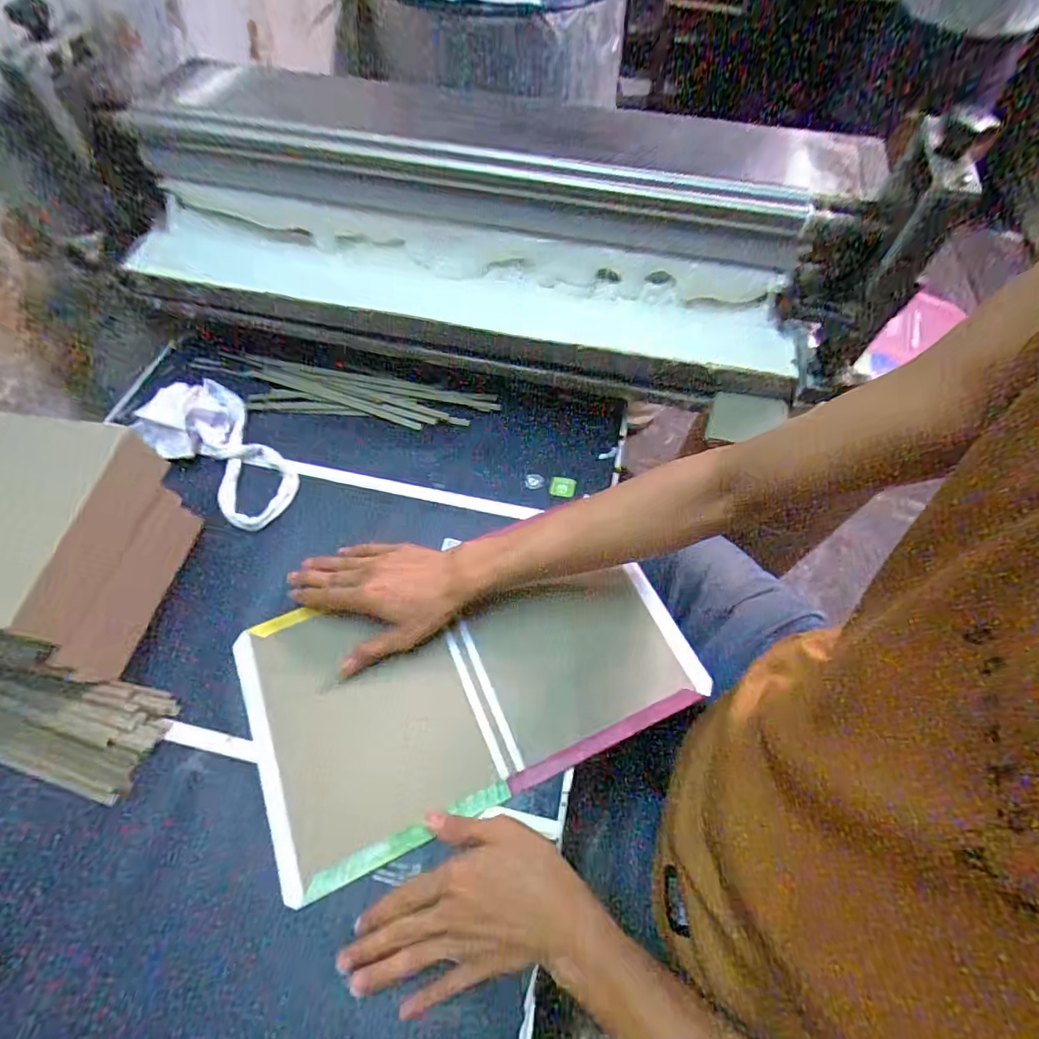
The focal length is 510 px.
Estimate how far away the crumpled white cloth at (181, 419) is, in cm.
58.8
